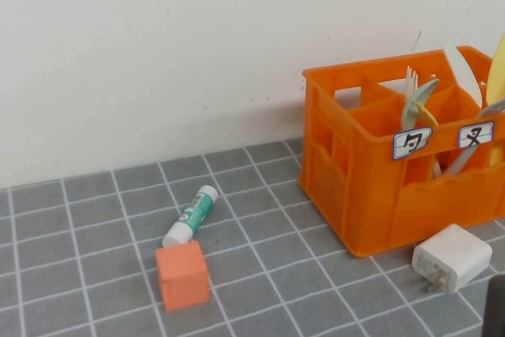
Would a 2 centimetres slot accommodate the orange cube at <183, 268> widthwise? no
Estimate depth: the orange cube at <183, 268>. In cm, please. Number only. 46.8
